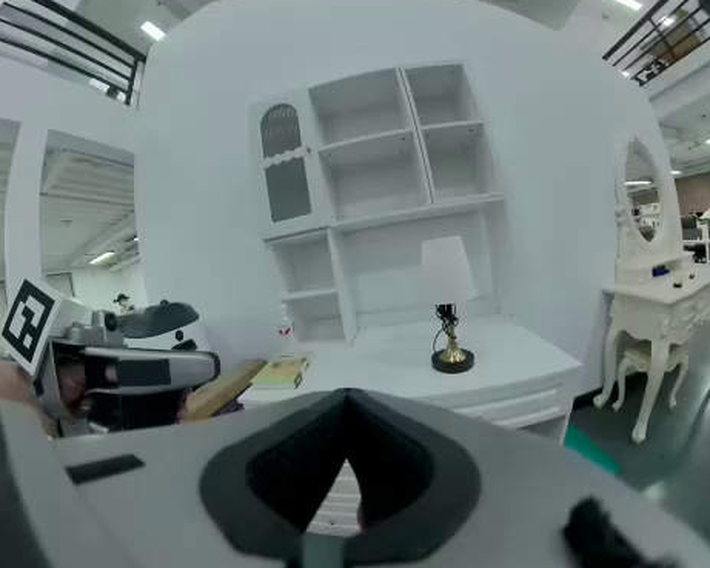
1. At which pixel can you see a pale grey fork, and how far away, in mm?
Not found
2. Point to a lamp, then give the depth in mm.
(448, 319), 663mm
